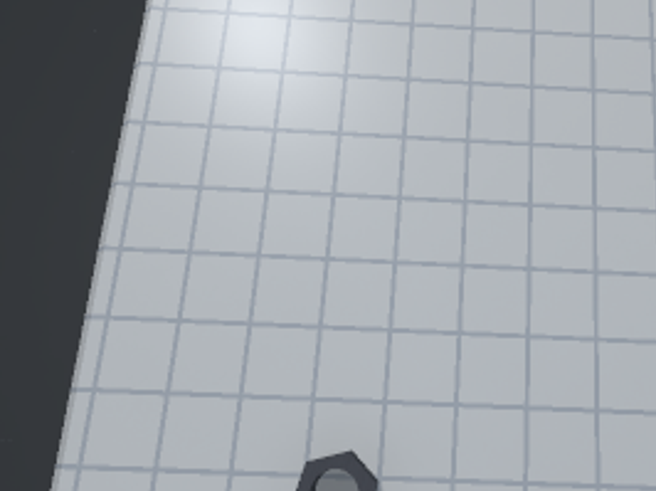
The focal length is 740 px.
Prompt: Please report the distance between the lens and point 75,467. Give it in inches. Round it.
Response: 6 in

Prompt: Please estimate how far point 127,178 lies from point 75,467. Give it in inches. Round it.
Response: 2 in

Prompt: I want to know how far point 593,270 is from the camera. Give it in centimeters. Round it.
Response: 14 cm

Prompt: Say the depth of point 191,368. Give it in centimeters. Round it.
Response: 15 cm

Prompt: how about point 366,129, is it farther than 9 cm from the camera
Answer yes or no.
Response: Yes

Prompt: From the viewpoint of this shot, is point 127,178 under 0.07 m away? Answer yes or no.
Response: No

